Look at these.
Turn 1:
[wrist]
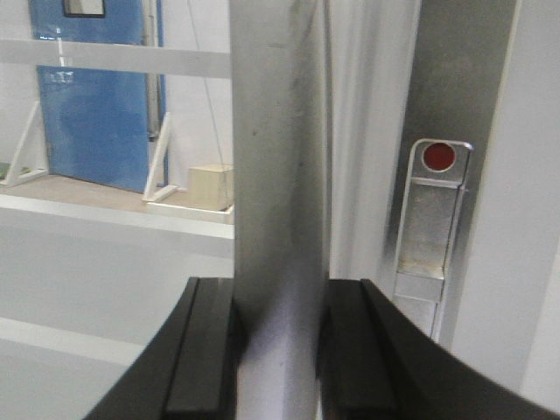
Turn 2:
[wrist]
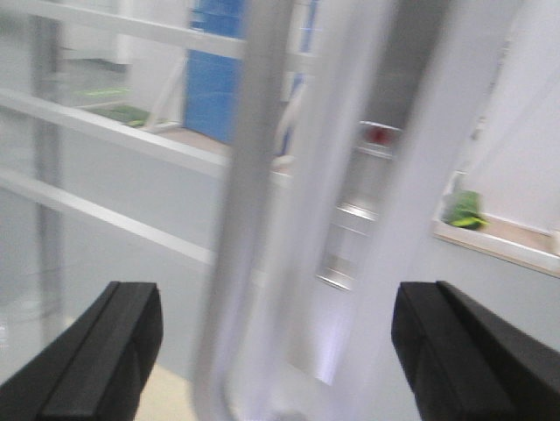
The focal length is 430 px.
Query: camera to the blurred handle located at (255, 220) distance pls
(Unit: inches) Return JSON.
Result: {"answer_in": 9.4}
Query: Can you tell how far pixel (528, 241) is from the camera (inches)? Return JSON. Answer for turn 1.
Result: {"answer_in": 7.4}
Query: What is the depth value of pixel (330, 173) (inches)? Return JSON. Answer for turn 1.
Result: {"answer_in": 3.8}
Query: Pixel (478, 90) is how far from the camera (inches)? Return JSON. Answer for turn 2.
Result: {"answer_in": 8.3}
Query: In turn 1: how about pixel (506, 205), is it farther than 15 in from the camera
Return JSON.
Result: {"answer": false}
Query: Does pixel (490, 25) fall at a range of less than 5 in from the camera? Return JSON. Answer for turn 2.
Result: {"answer": false}
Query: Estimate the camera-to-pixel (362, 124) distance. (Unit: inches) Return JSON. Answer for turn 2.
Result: {"answer_in": 9.0}
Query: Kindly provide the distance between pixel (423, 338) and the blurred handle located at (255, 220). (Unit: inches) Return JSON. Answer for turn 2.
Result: {"answer_in": 5.7}
